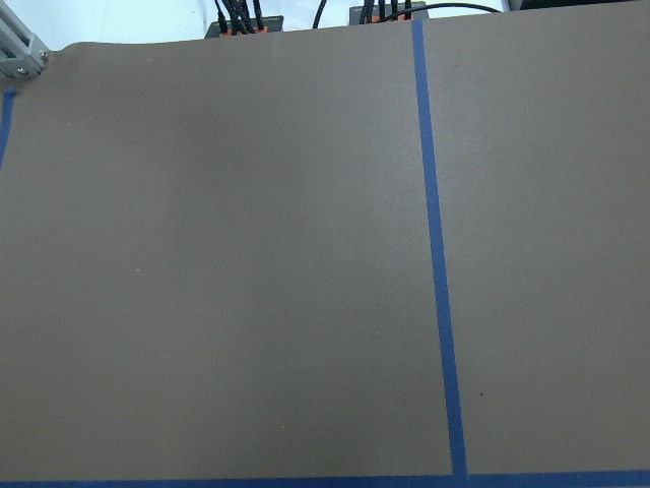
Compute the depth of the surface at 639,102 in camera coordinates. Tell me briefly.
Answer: Looks like 40.1 cm.
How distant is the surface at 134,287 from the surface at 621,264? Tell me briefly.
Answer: Around 38.6 cm, point to point.
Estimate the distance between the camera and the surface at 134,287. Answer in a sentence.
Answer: It's roughly 38.7 cm from the lens.
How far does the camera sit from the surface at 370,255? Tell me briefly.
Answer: About 37.9 cm.
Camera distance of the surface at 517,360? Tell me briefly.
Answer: About 34.2 cm.
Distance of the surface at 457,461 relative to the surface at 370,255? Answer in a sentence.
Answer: They're about 16.1 cm apart.
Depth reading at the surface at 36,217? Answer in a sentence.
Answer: That's 41.7 cm.
